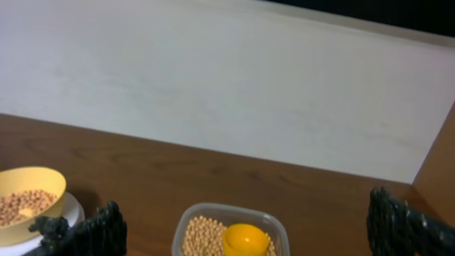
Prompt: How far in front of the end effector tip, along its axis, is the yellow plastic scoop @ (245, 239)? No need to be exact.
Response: around 19 cm

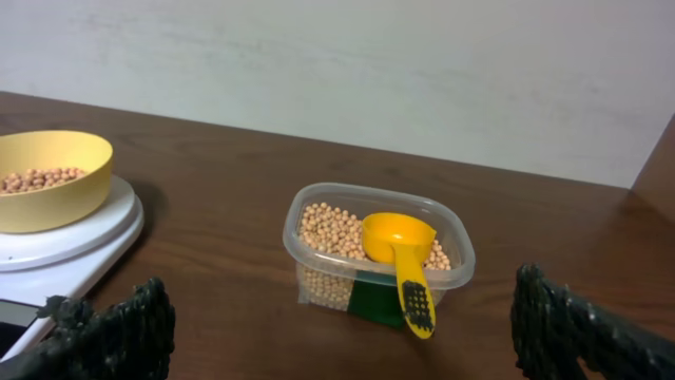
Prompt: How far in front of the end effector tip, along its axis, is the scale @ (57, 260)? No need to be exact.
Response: around 15 cm

